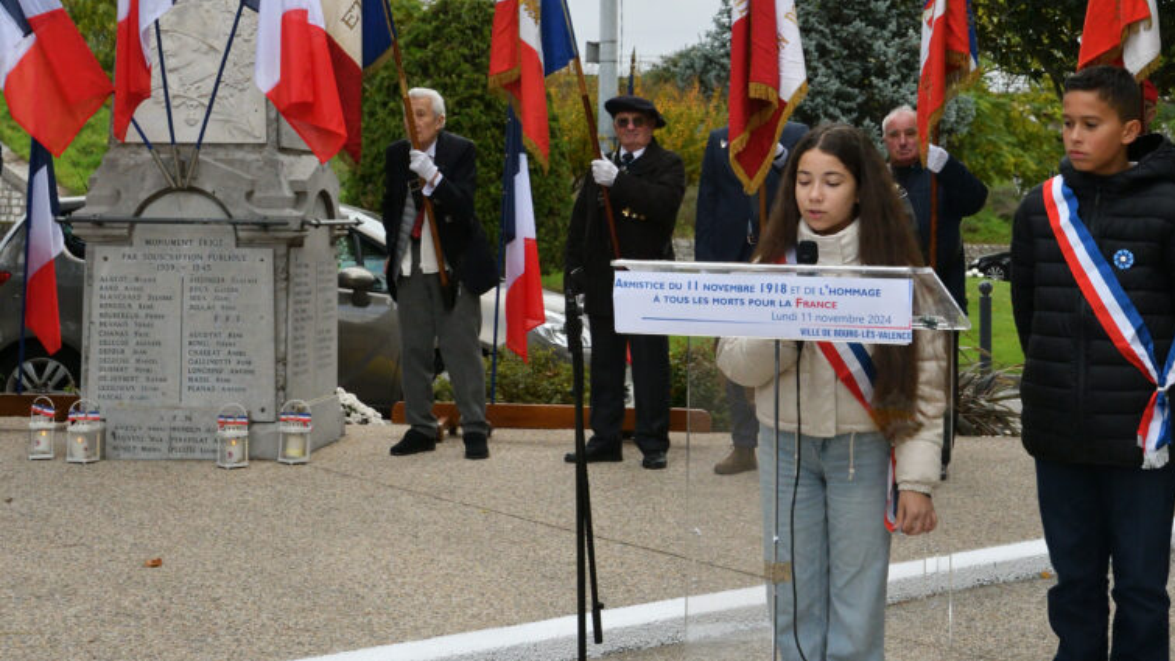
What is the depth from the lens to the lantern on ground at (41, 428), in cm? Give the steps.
Edges: (42, 395), (40, 460)
Real span across the line of sight ≈ 36.3 cm
Span in the image = sqrt((42 - 40)^2 + (460 - 395)^2) = 65 px
Focal length ≈ 1460 px
Distance from the camera = focal length * real span / span in the image = 1460 * 36.3 / 65 = 815.4 cm
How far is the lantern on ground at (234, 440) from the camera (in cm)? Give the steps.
Edges: (232, 404), (232, 468)
Real span across the line of sight ≈ 35.0 cm
Span in the image = 468 - 404 = 64 px
Distance from the camera = focal length * real span / span in the image = 1460 * 35.0 / 64 = 798.4 cm
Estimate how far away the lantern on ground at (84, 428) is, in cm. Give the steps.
Edges: (85, 402), (84, 464)
Real span across the line of sight ≈ 34.5 cm
Span in the image = sqrt((85 - 84)^2 + (464 - 402)^2) = 62 px
Distance from the camera = focal length * real span / span in the image = 1460 * 34.5 / 62 = 812.4 cm
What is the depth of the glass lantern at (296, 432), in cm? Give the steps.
Edges: (296, 399), (293, 464)
Real span across the line of sight ≈ 36.1 cm
Span in the image = sqrt((296 - 293)^2 + (464 - 399)^2) = 65 px
Distance from the camera = focal length * real span / span in the image = 1460 * 36.1 / 65 = 810.9 cm
